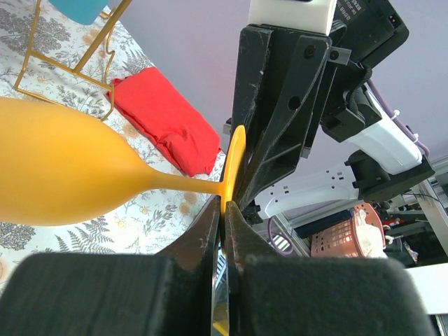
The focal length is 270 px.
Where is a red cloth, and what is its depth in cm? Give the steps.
Location: (148, 101)
Edges: (126, 77), (212, 167)
Apparent size = √((212 − 126)² + (167 − 77)²) = 124 px
Physical size ≈ 30.7 cm
Depth = focal length × physical size ÷ apparent size = 270 × 30.7 ÷ 124 = 66.8 cm
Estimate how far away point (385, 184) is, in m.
0.472
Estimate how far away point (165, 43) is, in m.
0.793
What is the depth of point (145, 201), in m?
0.550
